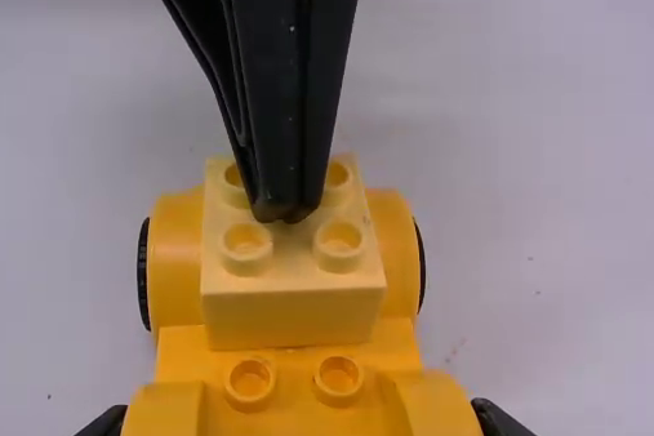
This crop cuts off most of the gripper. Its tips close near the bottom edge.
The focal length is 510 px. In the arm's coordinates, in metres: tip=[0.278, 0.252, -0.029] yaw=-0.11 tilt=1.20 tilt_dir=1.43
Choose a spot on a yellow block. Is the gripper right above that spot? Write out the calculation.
Yellow block: pixel (305, 284)
Spot straight below the gripper: (300, 431)
Gap right in the image ≈ -0.001 m
Gap up in the image ≈ 0.015 m
Image right, in the arm's axes = (cos(yaw), sin(yaw)) = (cos(-0.11), sin(-0.11)) = (0.994, -0.110)
Image up, in the arm's axes = (-sin(yaw), cos(yaw)) = (0.110, 0.994)
Move = gap right × image right + gap up × image up = -0.001 × (0.994, -0.110) + 0.015 × (0.110, 0.994) = (0.001, 0.015) m
New position = tip + move = (0.278, 0.252) + (0.001, 0.015) = (0.279, 0.267) m
Distance to move = √(0.001² + 0.015²) = 0.015 m
Lined up (within 0.02 m)? 0.015 < 0.02, so yes
